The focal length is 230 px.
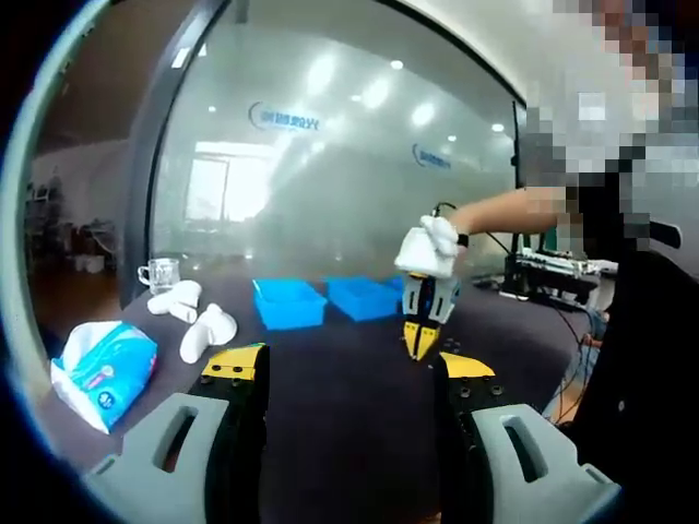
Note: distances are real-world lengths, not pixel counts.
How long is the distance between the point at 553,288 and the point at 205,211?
1.211 m

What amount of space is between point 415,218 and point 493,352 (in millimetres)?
673

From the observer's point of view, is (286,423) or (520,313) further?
(520,313)

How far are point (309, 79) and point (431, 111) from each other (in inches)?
22.67

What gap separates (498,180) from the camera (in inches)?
46.93

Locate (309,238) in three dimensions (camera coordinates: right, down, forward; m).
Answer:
(-0.150, -0.049, 0.739)

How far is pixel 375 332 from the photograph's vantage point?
0.407m

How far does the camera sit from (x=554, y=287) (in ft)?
2.048

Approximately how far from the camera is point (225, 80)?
0.512 m

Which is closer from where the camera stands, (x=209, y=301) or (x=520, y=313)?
(x=209, y=301)

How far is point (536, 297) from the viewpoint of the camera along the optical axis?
63.1cm

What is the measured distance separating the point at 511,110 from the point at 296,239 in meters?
1.838

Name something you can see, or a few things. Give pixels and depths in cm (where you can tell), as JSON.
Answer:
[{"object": "glass mug", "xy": [161, 274]}, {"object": "dark table", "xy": [339, 404], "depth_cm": 21.1}, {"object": "tissue pack", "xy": [104, 369]}]

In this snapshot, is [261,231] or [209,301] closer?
[209,301]

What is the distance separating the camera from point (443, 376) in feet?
0.278

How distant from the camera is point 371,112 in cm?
76.2

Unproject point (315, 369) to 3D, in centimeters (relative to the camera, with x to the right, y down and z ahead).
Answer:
(-5.3, 15.1, 27.3)

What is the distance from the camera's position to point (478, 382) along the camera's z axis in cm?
7.2
